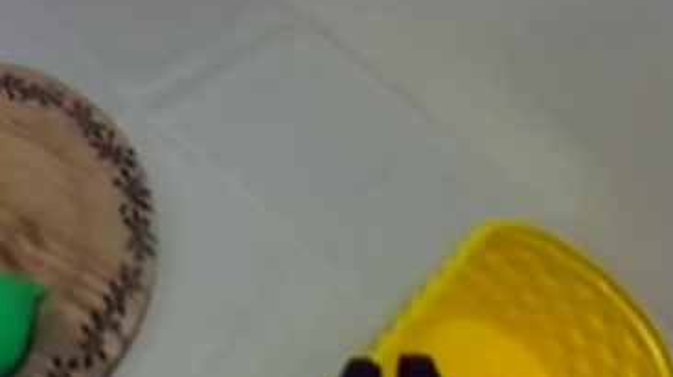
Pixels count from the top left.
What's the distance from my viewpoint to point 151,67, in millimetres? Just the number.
576
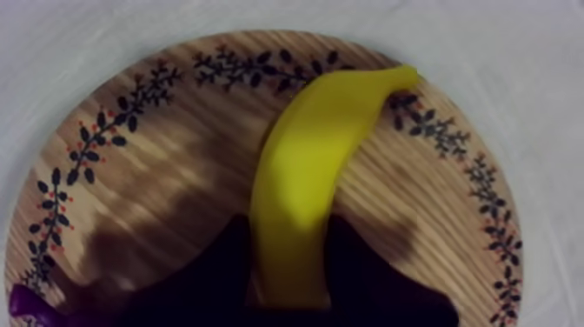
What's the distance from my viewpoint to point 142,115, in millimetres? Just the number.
144
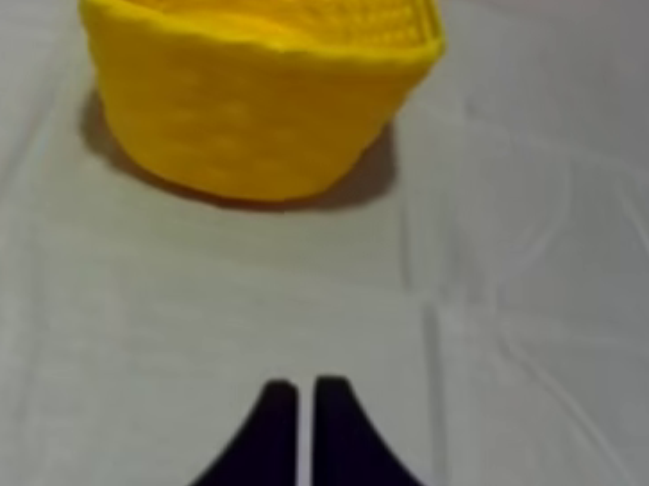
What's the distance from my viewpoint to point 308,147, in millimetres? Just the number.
334
